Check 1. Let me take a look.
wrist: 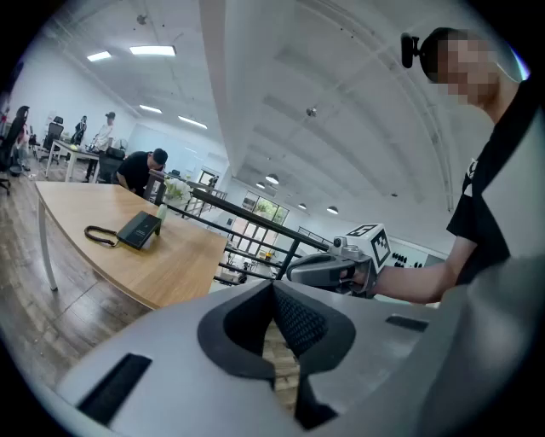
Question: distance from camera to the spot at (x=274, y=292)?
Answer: 0.10 meters.

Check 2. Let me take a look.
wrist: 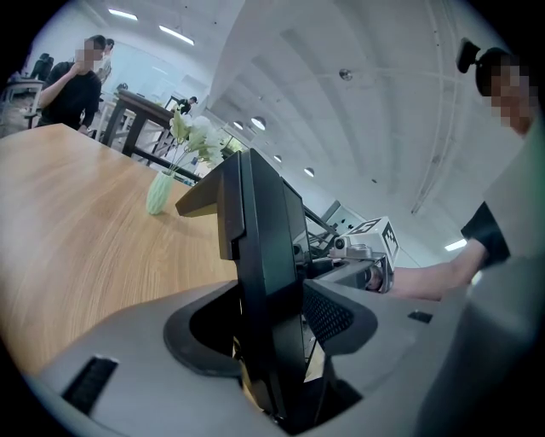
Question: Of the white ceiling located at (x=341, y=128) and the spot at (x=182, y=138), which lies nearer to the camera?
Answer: The spot at (x=182, y=138), it seems.

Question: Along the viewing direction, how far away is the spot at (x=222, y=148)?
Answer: Depth: 0.33 meters.

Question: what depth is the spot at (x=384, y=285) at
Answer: 0.14 meters, roughly.

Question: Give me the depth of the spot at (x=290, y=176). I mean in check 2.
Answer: It's 6.30 meters away.

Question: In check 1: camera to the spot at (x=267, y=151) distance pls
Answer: It's 4.53 meters away.

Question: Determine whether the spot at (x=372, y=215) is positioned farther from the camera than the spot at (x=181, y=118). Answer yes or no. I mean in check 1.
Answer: yes

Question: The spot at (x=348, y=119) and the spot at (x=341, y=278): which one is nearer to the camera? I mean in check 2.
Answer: The spot at (x=341, y=278) is closer to the camera.

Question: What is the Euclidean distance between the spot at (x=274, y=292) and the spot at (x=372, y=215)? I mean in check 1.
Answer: Close to 5.79 meters.

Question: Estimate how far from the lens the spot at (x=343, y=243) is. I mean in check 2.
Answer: The spot at (x=343, y=243) sits about 0.20 meters away.

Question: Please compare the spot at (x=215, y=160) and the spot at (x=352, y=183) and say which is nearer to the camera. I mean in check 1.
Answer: The nearer one is the spot at (x=352, y=183).

